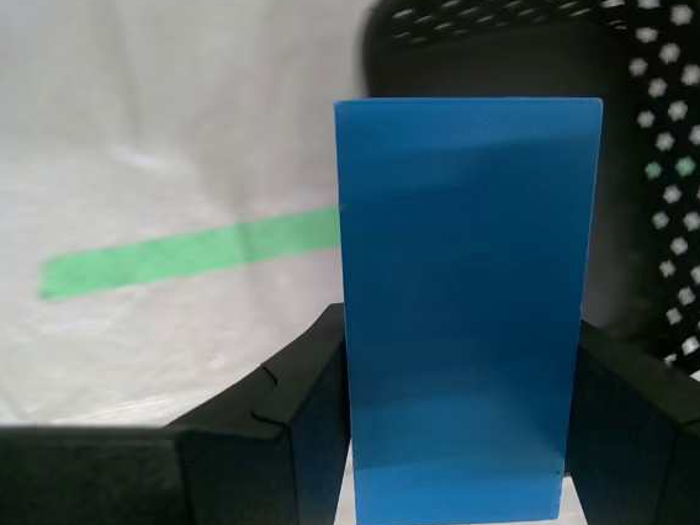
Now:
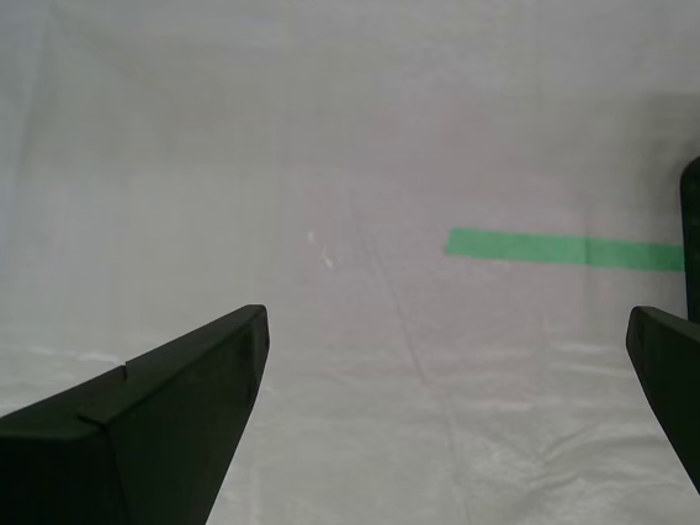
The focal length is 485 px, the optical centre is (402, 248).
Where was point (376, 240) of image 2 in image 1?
out of view
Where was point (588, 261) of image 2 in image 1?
[250, 257]
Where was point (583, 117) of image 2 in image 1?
[198, 33]
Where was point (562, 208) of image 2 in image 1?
[198, 188]
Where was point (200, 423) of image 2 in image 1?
on the gripper
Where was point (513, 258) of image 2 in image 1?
[144, 279]
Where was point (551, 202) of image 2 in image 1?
[179, 183]
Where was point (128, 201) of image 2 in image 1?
out of view
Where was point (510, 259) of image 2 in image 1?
[141, 281]
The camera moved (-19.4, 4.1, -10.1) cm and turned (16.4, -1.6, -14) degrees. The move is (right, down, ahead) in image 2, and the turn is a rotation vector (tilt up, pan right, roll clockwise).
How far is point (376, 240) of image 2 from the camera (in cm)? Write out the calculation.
Match in image 1: out of view, so can't triangulate
Depth ≈ 31.4 cm
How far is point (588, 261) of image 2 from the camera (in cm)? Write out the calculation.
Match in image 1: (250, 257)
Lens distortion: small
With the camera's turn undone = (250, 257) rotated by (-16.4, 1.6, 14) degrees = (245, 361)
Parallax in x = 245 - 588 = -343 px
Pixels from centre = 245 - 402 = -157 px
Depth = (focal length * move right - pixels from centre * move ahead) / parallax = (485 * (-19.4) - (-157) * (-10.1)) / (-343) = (-9409 - 1585.7) / (-343) = -10994.7 / (-343) = 32.1 cm
